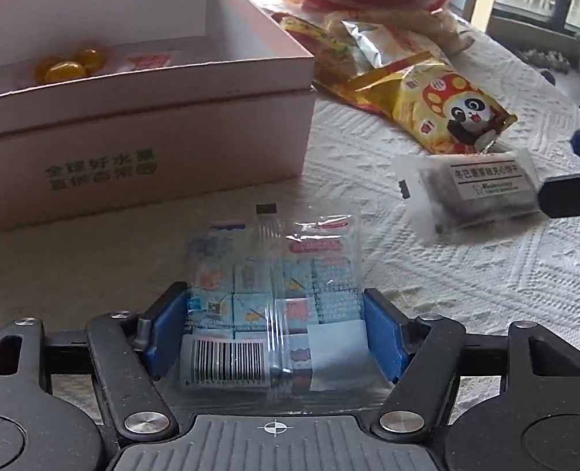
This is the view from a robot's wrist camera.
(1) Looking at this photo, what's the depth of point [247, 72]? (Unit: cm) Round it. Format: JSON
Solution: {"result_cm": 17}
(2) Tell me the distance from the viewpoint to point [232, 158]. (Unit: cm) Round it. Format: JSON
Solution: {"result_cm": 20}
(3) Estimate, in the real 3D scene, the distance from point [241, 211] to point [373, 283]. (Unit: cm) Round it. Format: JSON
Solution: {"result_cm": 7}
